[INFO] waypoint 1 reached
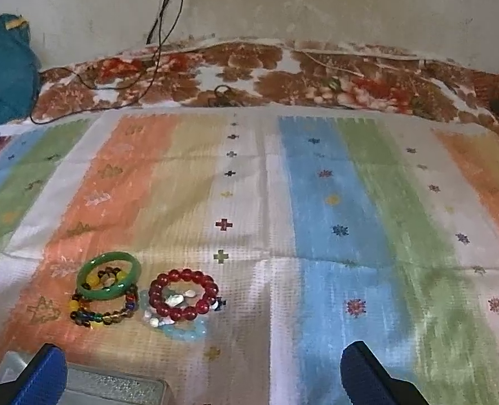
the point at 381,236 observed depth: 40.5 centimetres
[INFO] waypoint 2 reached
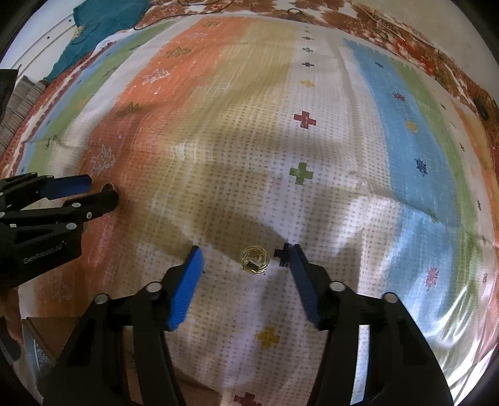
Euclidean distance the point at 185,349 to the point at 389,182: 20.1 centimetres
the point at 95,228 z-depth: 12.5 centimetres
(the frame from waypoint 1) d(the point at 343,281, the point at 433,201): 23.7 centimetres
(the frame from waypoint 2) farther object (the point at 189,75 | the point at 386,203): The point at 189,75
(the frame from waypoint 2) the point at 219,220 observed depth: 12.5 centimetres
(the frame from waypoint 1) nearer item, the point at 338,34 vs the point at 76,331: The point at 76,331
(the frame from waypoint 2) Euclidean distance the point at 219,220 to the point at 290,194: 5.0 centimetres
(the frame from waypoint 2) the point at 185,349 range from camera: 9.6 centimetres
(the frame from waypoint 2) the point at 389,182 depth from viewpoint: 13.0 centimetres
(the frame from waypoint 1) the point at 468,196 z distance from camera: 49.2 centimetres
